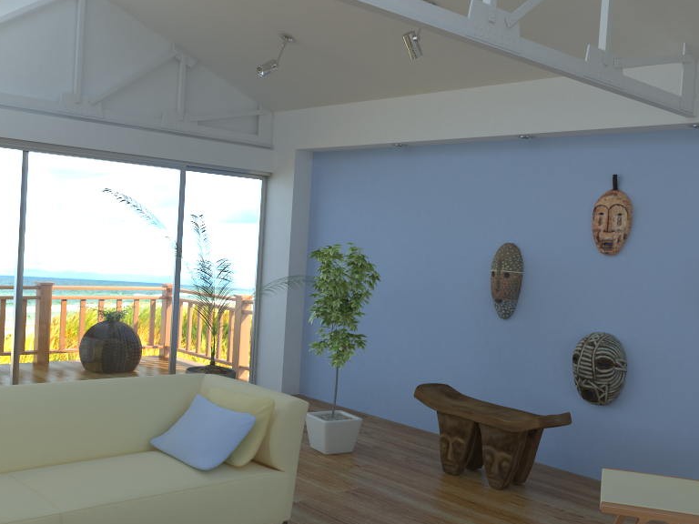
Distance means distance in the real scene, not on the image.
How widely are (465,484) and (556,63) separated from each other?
8.38ft

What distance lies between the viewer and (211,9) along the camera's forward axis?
19.4ft

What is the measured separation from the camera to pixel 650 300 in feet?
15.9

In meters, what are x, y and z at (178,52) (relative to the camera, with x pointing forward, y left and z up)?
(6.73, 1.41, 1.73)

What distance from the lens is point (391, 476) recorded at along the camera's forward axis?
491 cm

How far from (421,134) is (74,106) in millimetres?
2633

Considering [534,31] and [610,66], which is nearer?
[610,66]

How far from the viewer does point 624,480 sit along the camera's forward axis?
3.62m

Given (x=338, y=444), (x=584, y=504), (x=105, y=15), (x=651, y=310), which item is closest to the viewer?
(x=584, y=504)

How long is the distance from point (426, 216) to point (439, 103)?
87cm

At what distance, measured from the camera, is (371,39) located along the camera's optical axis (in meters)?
5.53

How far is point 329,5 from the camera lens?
5.29 metres

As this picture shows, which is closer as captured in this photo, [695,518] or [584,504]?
[695,518]

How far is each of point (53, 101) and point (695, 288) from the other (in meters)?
4.65

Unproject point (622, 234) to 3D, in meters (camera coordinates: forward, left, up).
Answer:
(4.96, -1.69, 0.17)

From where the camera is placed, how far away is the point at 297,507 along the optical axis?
425cm

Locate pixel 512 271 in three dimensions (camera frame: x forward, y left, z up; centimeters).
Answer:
(553, -113, -7)

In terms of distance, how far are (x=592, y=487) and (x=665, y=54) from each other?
8.55 ft

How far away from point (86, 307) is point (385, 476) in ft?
9.39

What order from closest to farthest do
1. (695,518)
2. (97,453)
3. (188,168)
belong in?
(695,518) → (97,453) → (188,168)

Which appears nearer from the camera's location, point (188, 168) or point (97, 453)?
point (97, 453)

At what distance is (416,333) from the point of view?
6.29 metres

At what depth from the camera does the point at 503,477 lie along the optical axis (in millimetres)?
4713
